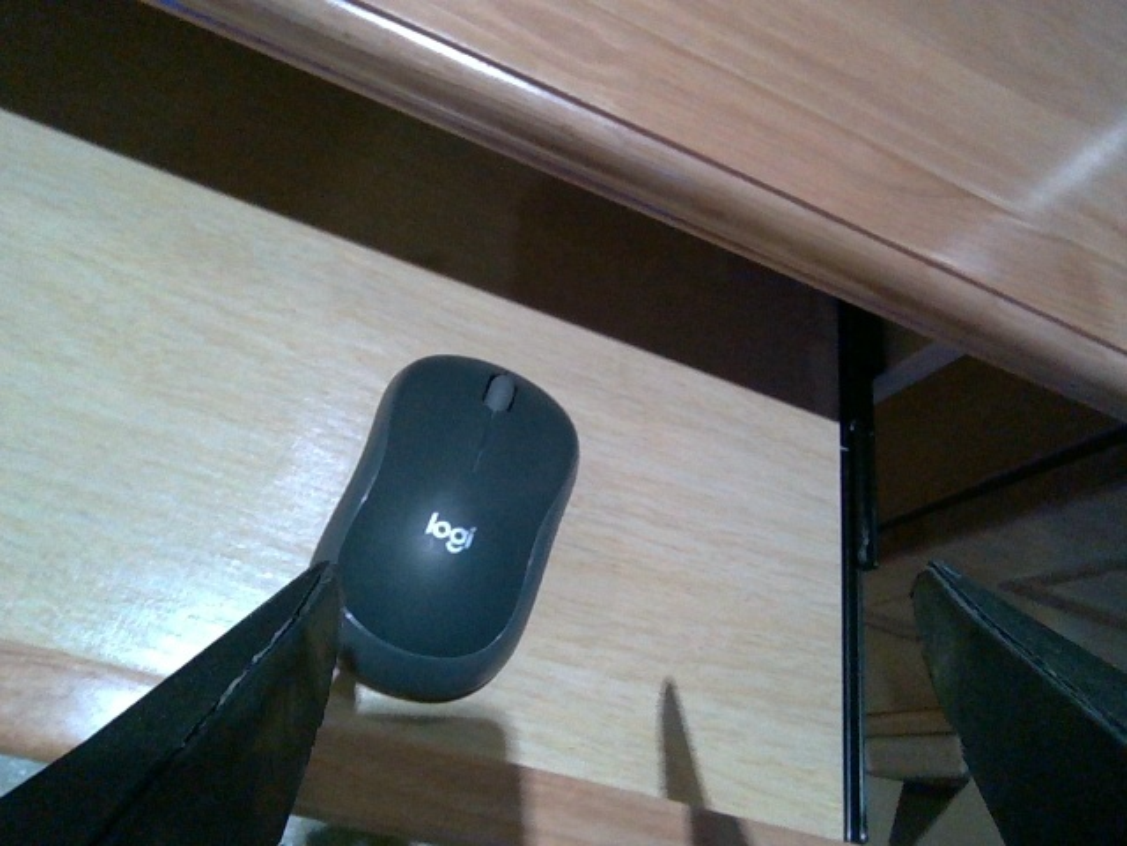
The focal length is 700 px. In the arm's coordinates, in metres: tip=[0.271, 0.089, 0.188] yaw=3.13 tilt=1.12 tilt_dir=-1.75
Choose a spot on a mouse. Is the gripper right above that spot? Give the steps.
Mouse: at (455, 527)
Going straight down, the gripper lands at: (465, 715)
Gap right in the picture ≈ -0.014 m
Gap up in the picture ≈ 0.034 m
Picture right, in the arm's axes = (cos(yaw), sin(yaw)) = (cos(3.13), sin(3.13)) = (-1.000, 0.012)
Picture up, in the arm's axes = (-sin(yaw), cos(yaw)) = (-0.012, -1.000)
Move = gap right × picture right + gap up × picture up = -0.014 × (-1.000, 0.012) + 0.034 × (-0.012, -1.000) = (0.014, -0.034) m
New position = tip + move = (0.271, 0.089) + (0.014, -0.034) = (0.285, 0.055) m
Distance to move = √(0.014² + (-0.034)²) = 0.037 m
Lined up (within 0.02 m)? 0.037 ≥ 0.02, so no
